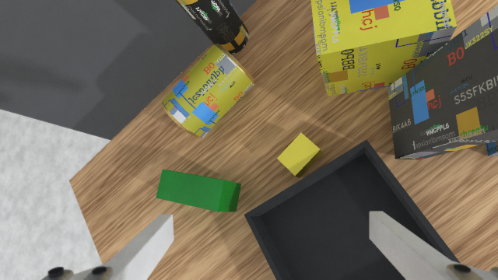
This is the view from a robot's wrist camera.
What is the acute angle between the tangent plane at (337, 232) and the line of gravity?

90°

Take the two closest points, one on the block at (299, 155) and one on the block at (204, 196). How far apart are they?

6.3 cm

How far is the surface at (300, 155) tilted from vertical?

90°

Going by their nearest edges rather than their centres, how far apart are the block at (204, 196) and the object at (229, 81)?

5.0 cm

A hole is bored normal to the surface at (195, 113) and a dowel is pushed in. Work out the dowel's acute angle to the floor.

42°

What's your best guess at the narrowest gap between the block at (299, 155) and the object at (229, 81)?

9.4 cm

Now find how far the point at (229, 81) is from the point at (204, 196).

14.3 cm

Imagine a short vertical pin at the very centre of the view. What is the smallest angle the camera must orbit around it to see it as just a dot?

25°

